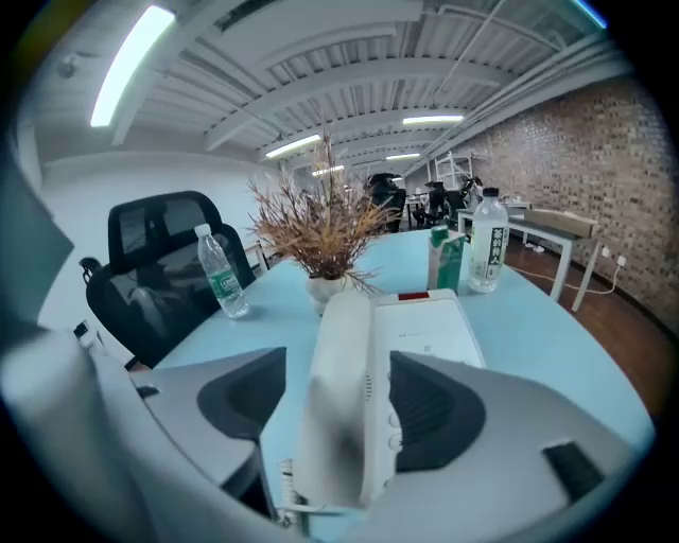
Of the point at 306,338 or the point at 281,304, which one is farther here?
the point at 281,304

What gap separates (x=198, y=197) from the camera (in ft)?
1.263

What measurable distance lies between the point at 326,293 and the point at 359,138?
17.452 ft

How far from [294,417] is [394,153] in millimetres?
5817

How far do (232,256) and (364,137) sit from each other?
5.159 m

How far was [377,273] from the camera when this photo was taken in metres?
0.449

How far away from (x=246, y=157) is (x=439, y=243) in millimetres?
4476

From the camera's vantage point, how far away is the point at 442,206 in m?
3.301

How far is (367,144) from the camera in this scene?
391.7cm

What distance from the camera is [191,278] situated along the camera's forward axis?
1.214 ft

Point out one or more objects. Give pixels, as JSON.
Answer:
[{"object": "long white plastic handset", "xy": [342, 338]}]

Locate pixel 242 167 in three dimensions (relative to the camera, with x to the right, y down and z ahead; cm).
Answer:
(-219.5, -232.7, 291.1)

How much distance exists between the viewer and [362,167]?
438.6 centimetres

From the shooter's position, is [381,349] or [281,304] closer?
[381,349]

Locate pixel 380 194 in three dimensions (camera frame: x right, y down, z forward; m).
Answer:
(0.309, -0.586, 1.151)

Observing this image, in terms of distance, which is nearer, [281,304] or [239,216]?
[281,304]

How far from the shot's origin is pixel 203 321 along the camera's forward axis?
0.368 metres

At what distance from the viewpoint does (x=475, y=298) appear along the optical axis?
25.2cm
